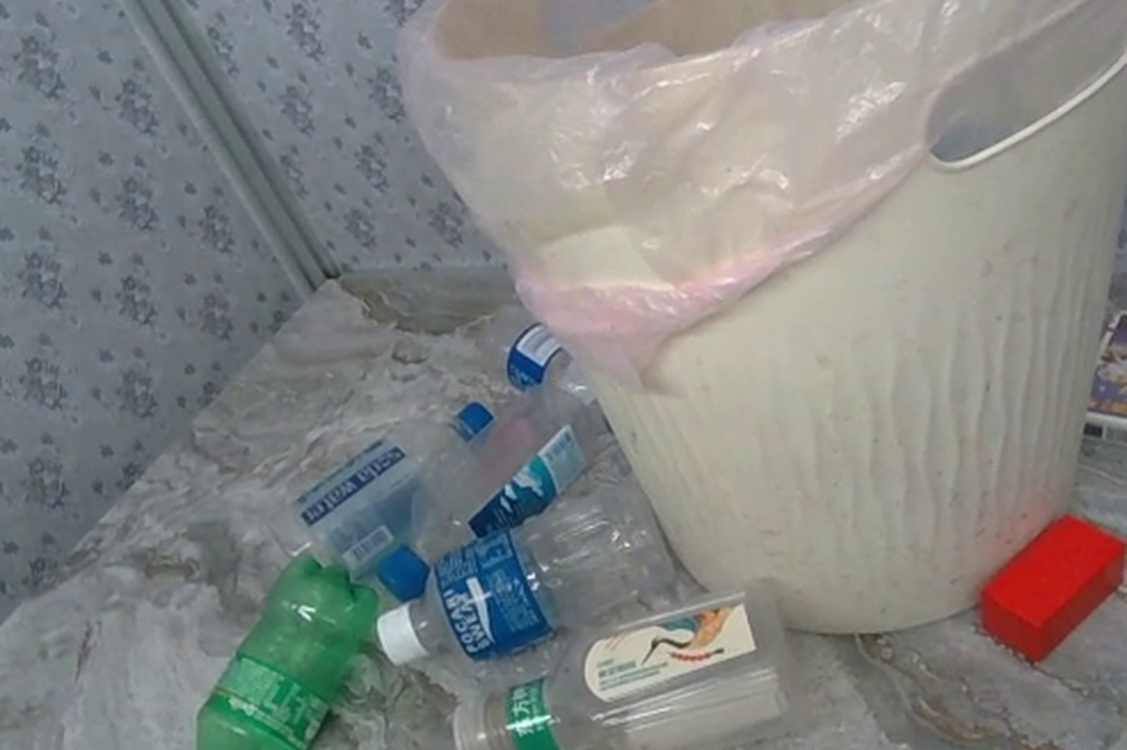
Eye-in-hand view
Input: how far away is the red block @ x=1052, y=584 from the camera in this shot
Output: 38.7 centimetres
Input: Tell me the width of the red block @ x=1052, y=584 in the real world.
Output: 3.8 centimetres
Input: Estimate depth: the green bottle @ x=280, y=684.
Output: 47.5 centimetres
